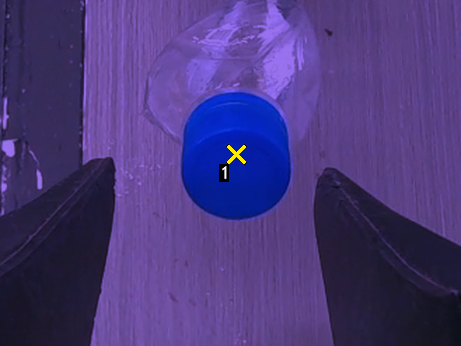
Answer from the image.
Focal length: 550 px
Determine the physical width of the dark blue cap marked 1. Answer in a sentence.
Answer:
The dark blue cap marked 1 has a width of 0.028 meters.
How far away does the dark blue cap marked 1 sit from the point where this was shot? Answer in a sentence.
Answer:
From where the picture was taken, the dark blue cap marked 1 is about 0.137 meters away.
